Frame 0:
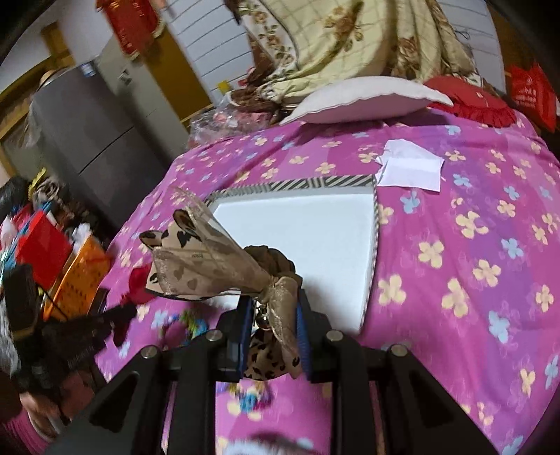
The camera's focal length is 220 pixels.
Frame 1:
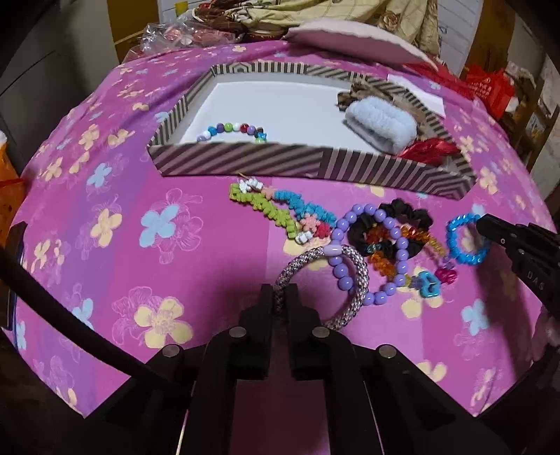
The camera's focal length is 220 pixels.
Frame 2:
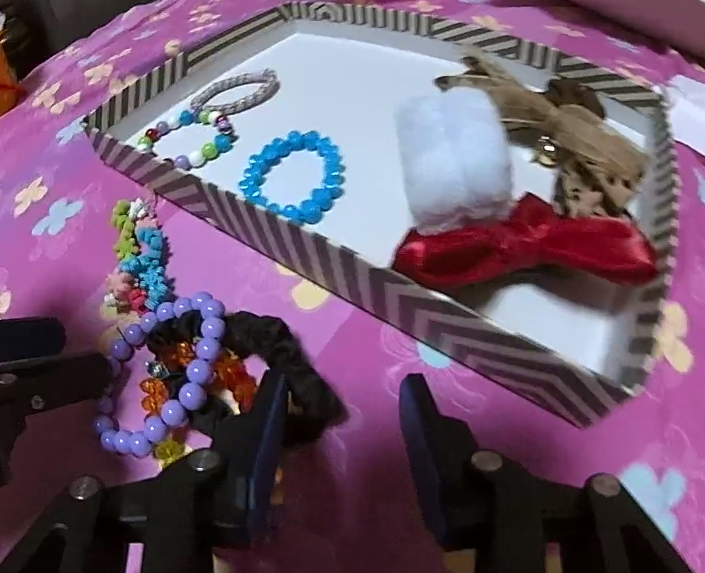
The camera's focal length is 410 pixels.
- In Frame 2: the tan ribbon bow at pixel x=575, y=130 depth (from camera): 17.2 centimetres
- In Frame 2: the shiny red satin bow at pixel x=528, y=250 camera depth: 13.9 centimetres
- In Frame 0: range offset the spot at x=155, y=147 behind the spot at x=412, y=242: 128.2 centimetres
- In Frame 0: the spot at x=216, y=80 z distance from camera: 99.6 centimetres
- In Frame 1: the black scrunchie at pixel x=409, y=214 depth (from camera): 15.4 centimetres
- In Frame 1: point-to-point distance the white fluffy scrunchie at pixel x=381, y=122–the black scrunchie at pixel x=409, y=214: 10.4 centimetres
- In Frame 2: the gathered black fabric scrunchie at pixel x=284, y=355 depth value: 13.3 centimetres
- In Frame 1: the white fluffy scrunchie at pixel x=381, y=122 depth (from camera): 18.3 centimetres
